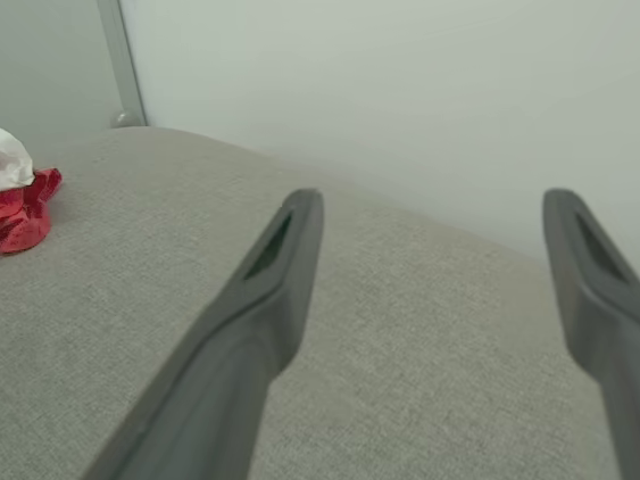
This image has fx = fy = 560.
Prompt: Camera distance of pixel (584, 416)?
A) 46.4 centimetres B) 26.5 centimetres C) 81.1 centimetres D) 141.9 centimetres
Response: B

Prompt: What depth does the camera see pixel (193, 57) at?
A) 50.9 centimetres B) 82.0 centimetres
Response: B

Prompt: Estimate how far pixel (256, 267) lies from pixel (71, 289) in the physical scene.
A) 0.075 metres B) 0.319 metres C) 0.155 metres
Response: B

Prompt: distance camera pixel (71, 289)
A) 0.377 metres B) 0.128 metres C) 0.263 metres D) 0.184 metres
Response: A

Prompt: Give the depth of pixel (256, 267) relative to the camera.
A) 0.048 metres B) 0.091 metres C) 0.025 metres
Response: B

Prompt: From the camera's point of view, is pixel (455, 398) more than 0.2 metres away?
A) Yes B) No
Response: A

